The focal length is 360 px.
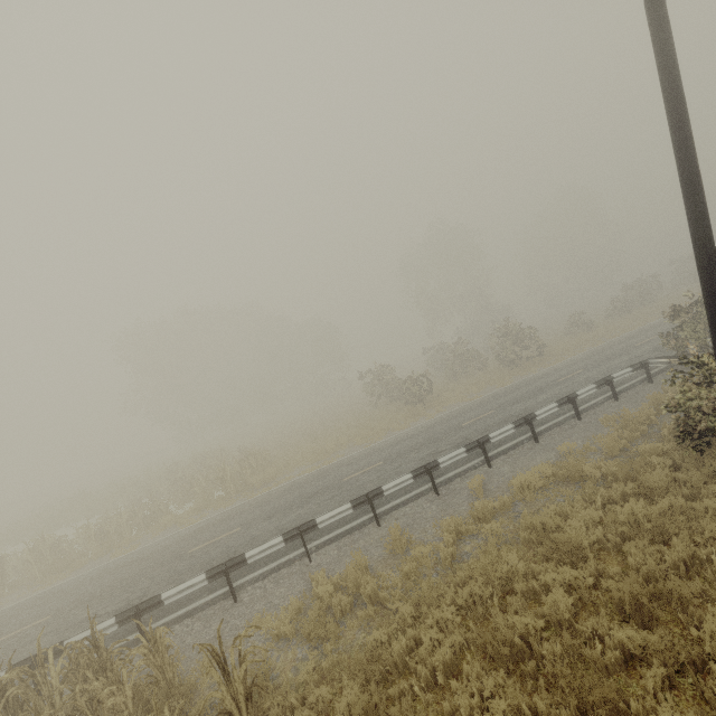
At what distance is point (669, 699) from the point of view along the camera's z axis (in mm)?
3705

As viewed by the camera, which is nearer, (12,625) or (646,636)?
(646,636)

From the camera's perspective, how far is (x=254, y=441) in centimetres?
3459

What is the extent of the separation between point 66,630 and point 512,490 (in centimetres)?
1276

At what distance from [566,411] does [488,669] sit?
1070 centimetres

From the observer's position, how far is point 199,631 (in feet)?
26.8

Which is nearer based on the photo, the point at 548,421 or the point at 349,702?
the point at 349,702

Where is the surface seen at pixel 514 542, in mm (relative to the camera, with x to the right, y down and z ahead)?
(3339, 3938, 7660)

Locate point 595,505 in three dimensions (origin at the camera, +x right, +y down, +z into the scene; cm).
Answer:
(533, 330, 803)

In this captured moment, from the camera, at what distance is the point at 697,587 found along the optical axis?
5.11 meters

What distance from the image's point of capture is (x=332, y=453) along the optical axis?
66.3 feet

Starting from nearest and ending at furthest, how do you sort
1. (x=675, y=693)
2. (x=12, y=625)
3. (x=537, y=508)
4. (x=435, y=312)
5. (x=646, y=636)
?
1. (x=675, y=693)
2. (x=646, y=636)
3. (x=537, y=508)
4. (x=12, y=625)
5. (x=435, y=312)

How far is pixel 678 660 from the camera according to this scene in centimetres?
426

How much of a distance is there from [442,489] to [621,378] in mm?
9910

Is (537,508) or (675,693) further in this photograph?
(537,508)

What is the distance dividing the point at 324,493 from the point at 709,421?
11.1 m

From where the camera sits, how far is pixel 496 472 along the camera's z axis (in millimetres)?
10922

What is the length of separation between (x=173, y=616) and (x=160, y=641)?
3.14m

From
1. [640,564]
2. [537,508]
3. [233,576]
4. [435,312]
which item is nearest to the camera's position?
[640,564]

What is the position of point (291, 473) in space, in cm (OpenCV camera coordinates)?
(-353, 614, 1898)

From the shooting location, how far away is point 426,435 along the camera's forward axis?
53.4 feet
